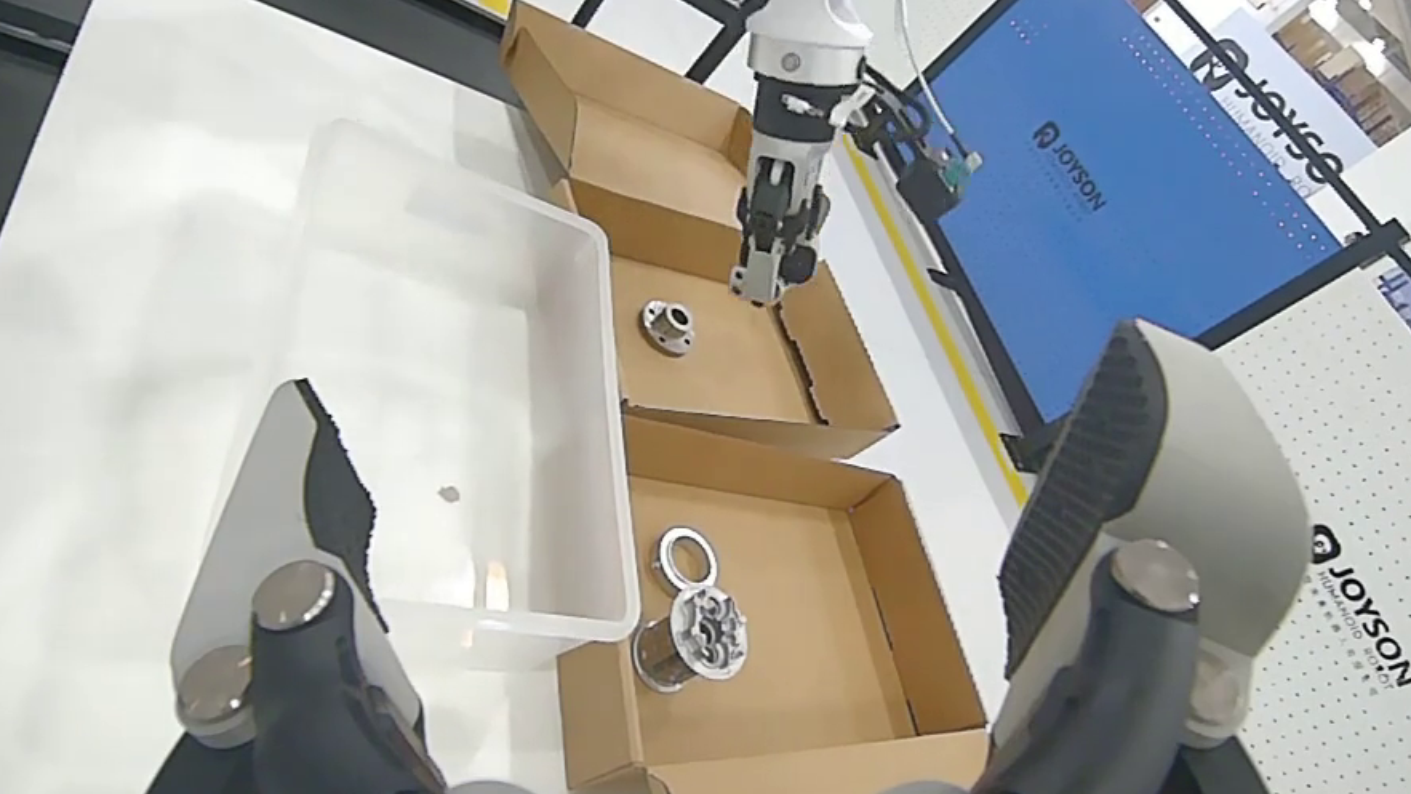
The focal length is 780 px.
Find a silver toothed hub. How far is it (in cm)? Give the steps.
Location: (698, 637)
Edges: (678, 596), (698, 677)
Size in the image = √((698 - 678)² + (677 - 596)²) = 83 px
Physical size ≈ 4.7 cm
Distance = focal length · physical size / size in the image = 780 · 4.7 / 83 = 44.2 cm
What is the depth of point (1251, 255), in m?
2.542
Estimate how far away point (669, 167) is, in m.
0.855
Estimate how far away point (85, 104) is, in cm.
46.6
